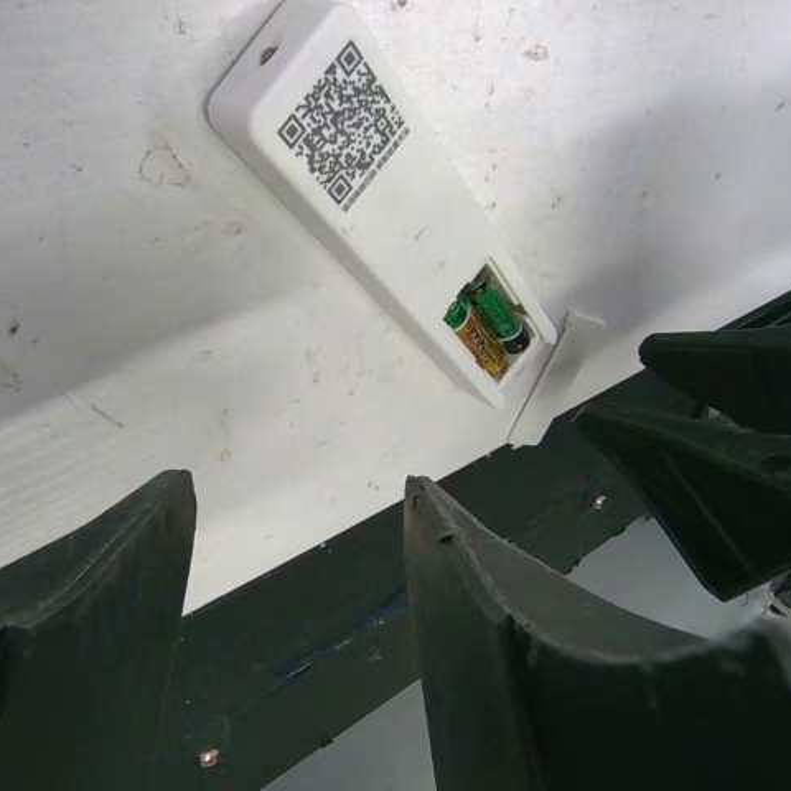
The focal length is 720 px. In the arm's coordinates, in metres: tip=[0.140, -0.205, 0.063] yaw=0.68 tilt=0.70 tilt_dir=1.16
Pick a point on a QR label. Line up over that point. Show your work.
QR label: pixel (343, 131)
Going straight down, the gripper lands at: (173, 371)
Offset right in the picture ≈ 0.038 m
Offset up in the picture ≈ 0.061 m
Picture right, in the arm's axes = (cos(yaw), sin(yaw)) = (cos(0.68), sin(0.68)) = (0.778, 0.629)
Picture up, in the arm's axes = (-sin(yaw), cos(yaw)) = (-0.629, 0.778)
Move = offset right * picture right + offset up * picture up = 0.038 * (0.778, 0.629) + 0.061 * (-0.629, 0.778) = (-0.009, 0.071) m
Target = tip + move = (0.140, -0.205) + (-0.009, 0.071) = (0.131, -0.134) m
Distance to move = sqrt((-0.009)^2 + 0.071^2) = 0.072 m
Lined up to begin with (within 0.02 m)? 0.072 >= 0.02, so no
